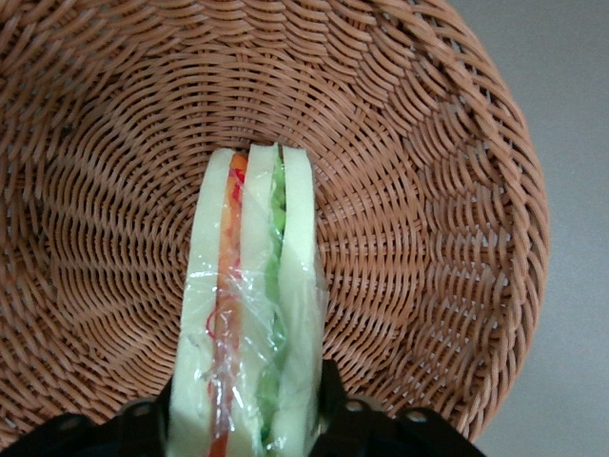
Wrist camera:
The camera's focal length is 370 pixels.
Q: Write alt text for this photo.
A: A black gripper holds a plastic-wrapped sandwich over a round woven basket.
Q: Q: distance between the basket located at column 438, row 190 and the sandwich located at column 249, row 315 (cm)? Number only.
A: 11.3
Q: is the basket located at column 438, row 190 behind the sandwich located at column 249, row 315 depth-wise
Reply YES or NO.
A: YES
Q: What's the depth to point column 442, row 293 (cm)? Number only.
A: 19.5
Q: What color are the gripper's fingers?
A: The gripper's fingers are black.
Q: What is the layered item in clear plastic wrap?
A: A sandwich
